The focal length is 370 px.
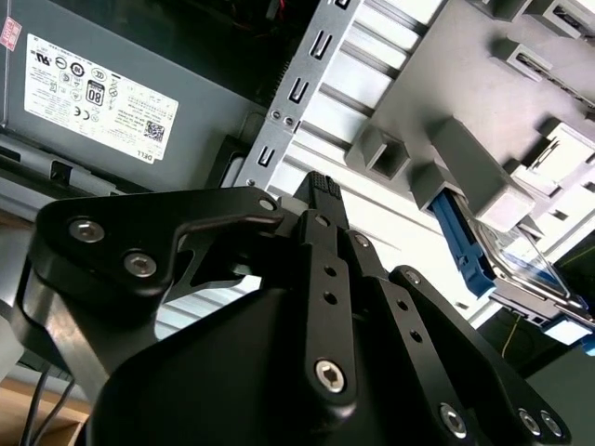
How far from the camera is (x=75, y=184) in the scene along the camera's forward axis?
0.212 metres

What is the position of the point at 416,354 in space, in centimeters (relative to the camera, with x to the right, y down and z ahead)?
(2.6, 2.8, 7.8)

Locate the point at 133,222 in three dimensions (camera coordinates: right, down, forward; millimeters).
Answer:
(-36, 0, 82)

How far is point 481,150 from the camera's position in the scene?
275 millimetres

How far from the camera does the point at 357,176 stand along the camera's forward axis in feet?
1.266

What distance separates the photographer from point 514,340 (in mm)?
1671

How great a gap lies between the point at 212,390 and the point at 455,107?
0.344 m

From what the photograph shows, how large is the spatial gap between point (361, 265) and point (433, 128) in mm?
278

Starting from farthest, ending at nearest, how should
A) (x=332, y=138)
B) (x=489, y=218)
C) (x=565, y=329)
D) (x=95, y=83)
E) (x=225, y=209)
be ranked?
1. (x=332, y=138)
2. (x=565, y=329)
3. (x=489, y=218)
4. (x=95, y=83)
5. (x=225, y=209)

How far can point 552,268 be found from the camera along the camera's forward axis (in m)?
0.312

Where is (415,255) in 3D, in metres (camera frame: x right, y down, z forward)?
(0.142, 0.042, 0.439)

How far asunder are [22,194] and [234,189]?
178mm

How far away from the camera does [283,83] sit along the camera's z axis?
16.9 cm

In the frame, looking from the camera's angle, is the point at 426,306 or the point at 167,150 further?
the point at 167,150

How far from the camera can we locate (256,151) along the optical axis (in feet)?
0.623

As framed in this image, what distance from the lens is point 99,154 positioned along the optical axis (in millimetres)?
212

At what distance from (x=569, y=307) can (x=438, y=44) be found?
0.232 m

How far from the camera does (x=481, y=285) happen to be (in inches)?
9.81

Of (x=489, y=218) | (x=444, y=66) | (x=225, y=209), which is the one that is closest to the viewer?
(x=225, y=209)

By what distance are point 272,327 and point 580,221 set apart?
0.453 meters

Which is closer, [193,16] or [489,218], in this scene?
[489,218]

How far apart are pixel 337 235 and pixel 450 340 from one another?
1.93 inches

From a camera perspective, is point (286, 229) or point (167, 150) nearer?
point (286, 229)
